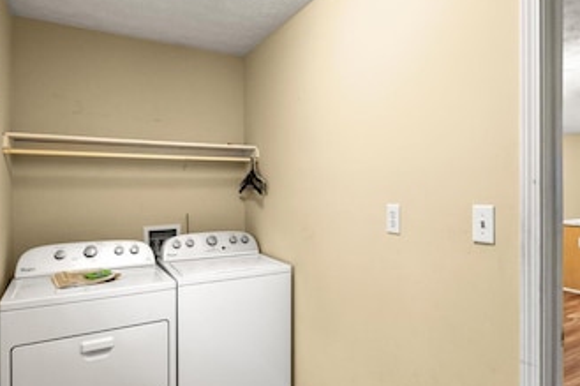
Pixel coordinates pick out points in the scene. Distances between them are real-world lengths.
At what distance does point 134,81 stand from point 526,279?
8.48 ft

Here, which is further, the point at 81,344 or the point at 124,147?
the point at 124,147

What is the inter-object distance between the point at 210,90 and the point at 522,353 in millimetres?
2565

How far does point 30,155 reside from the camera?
2473 millimetres

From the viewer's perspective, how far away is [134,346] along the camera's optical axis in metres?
1.97

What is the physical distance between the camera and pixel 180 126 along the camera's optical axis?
287 centimetres

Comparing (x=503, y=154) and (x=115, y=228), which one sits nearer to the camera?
(x=503, y=154)

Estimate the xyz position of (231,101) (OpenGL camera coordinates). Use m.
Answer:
(-0.43, 0.71, -3.05)

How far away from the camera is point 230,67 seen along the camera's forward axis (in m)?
3.05

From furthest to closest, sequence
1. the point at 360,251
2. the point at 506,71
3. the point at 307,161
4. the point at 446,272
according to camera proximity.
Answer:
the point at 307,161, the point at 360,251, the point at 446,272, the point at 506,71

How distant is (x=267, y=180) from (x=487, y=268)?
1.75 metres

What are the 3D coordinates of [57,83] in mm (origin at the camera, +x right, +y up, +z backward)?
(-1438, 683, -2547)

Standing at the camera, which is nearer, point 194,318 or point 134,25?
point 194,318

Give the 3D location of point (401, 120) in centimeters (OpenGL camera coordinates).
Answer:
(47, 30, -159)

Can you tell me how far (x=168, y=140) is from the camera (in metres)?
2.83

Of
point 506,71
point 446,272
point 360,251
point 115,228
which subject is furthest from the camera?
point 115,228

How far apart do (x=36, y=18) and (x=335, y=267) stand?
2338 millimetres

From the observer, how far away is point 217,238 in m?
2.72

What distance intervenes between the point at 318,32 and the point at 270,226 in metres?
1.28

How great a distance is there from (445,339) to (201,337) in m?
1.29

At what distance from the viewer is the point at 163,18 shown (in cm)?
241

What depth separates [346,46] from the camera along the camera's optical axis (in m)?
1.92

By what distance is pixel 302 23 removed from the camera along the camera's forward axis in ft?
7.46
